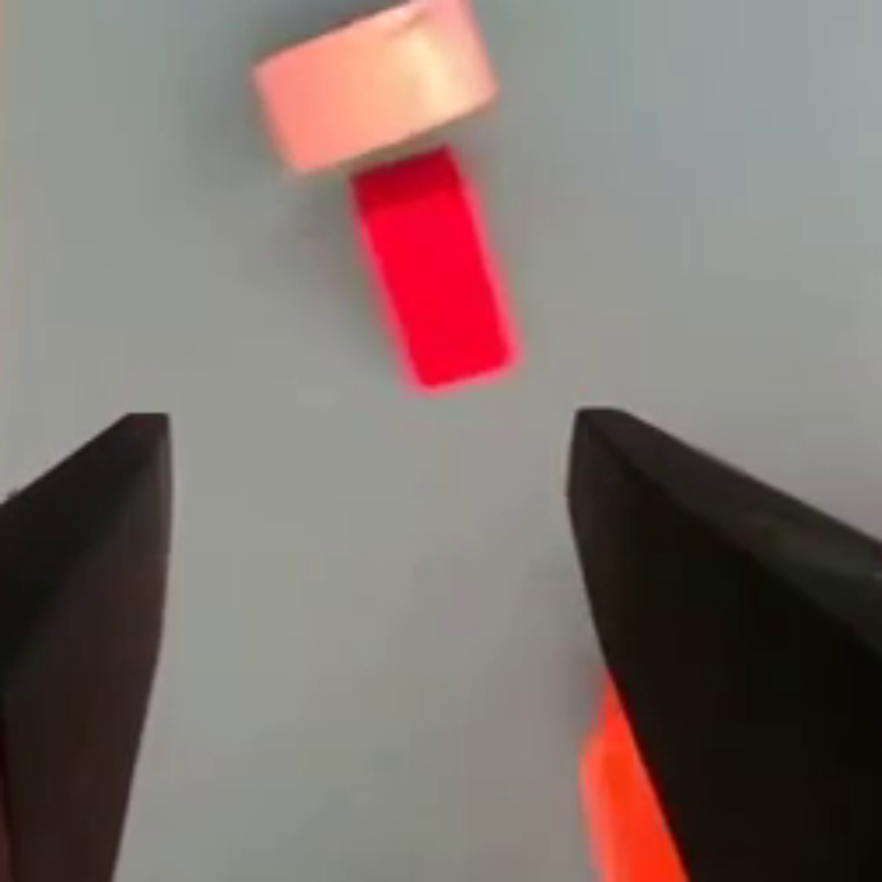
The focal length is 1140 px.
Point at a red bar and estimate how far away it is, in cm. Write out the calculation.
Position in the image: (428, 264)
Edges: (380, 287), (491, 255)
Size in the image = √((491 - 380)² + (287 - 255)²) = 116 px
Physical size ≈ 3.1 cm
Distance from the camera = focal length · physical size / size in the image = 1140 · 3.1 / 116 = 30.5 cm
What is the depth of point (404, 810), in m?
0.350
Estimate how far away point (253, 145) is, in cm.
31.2
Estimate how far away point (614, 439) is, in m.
0.100
